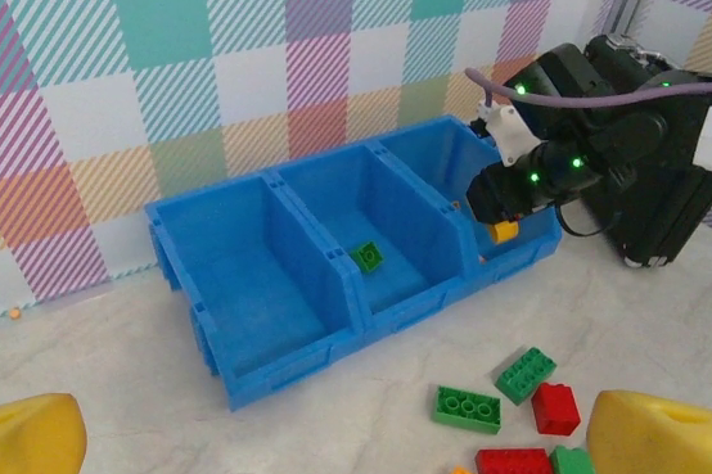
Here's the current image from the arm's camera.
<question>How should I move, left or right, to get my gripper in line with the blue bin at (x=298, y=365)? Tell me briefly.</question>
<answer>Easy: left.</answer>
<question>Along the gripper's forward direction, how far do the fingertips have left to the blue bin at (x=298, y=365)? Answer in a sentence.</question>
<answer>The blue bin at (x=298, y=365) is 12.8 inches ahead.</answer>
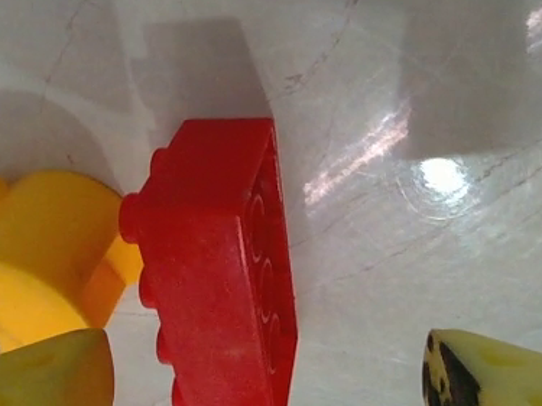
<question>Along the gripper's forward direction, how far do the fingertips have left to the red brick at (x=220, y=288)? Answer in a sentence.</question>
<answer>The red brick at (x=220, y=288) is 0.3 inches ahead.</answer>
